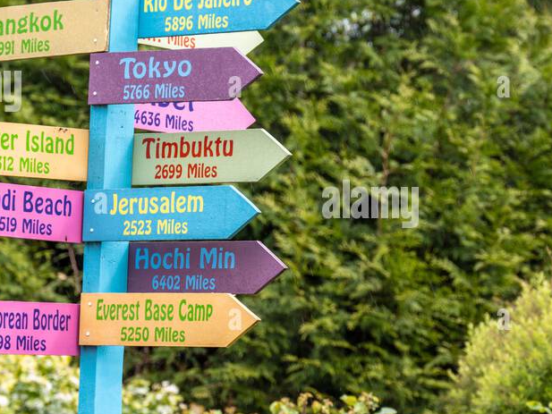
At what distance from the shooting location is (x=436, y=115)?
29.4ft

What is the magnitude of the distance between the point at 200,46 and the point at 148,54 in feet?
1.17

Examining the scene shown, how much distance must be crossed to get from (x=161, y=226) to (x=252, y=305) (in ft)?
16.2

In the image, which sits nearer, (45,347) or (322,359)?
(45,347)

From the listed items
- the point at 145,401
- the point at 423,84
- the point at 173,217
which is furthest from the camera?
the point at 423,84

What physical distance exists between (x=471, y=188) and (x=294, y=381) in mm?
1842

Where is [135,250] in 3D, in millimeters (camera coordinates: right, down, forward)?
(-429, 135, 3916)

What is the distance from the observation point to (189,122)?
13.5 ft

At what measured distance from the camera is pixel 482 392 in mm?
6686

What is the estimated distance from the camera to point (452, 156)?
30.2 feet

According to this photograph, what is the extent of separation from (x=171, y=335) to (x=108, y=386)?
0.30 m

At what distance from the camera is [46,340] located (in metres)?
3.80

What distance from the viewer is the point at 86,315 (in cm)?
381

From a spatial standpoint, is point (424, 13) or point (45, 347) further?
point (424, 13)

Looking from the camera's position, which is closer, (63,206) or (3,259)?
(63,206)

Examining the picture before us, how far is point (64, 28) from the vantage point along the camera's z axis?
12.9ft

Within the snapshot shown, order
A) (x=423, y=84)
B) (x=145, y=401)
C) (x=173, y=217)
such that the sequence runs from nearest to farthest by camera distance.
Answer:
(x=173, y=217), (x=145, y=401), (x=423, y=84)

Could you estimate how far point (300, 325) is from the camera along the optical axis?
8.72 m

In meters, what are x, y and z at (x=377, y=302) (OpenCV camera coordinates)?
(0.70, 0.66, 8.65)

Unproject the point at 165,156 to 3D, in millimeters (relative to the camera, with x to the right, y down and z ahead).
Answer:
(-334, -154, 3868)

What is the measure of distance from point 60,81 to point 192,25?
239 inches

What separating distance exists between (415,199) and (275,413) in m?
2.62

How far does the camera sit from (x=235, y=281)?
3.70 meters
